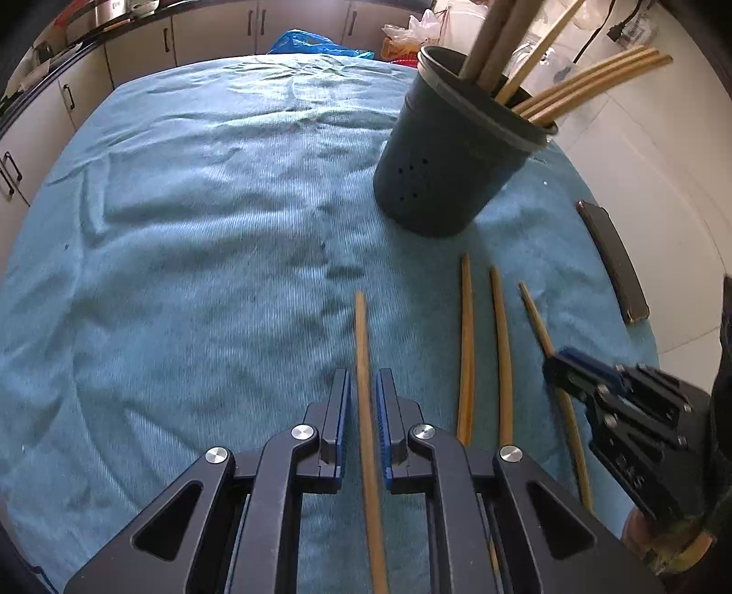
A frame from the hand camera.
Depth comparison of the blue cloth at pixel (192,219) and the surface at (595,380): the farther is the blue cloth at pixel (192,219).
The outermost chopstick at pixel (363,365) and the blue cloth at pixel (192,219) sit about 13 cm from each other.
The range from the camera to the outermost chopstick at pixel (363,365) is 13 cm.
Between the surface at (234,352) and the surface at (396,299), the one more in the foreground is the surface at (234,352).
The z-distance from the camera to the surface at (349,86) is 24 cm.
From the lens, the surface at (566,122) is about 39 cm away.
